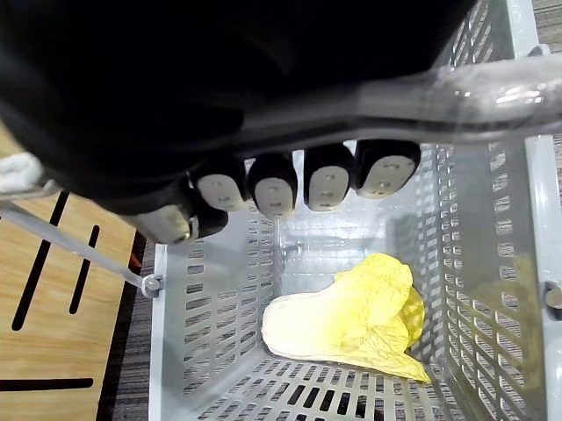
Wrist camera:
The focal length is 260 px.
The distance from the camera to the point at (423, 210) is 12.2 in.
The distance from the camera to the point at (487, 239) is 6.4 in.
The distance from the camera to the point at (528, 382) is 4.8 in.
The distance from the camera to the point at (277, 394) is 9.5 in.
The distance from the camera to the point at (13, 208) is 4.6 in.
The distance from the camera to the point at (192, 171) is 3.0 in.
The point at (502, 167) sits 5.6 in from the camera.
